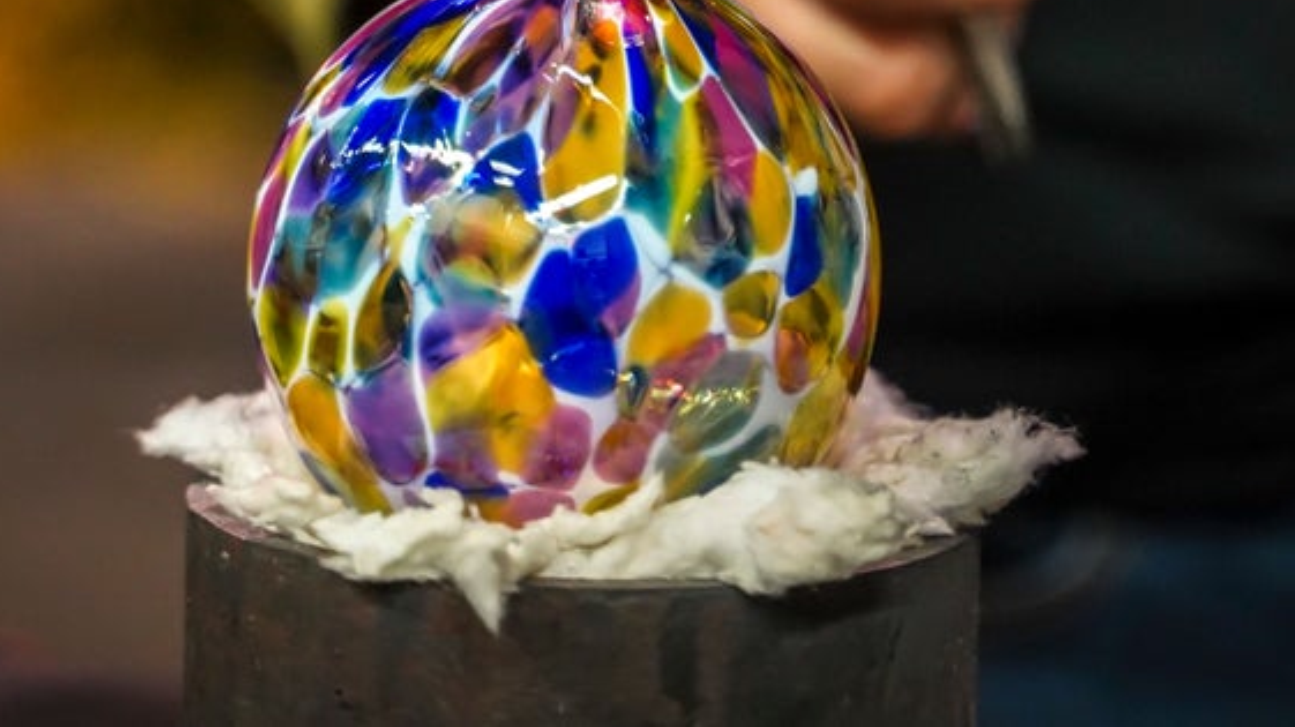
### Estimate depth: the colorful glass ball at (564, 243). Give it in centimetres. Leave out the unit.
68.7

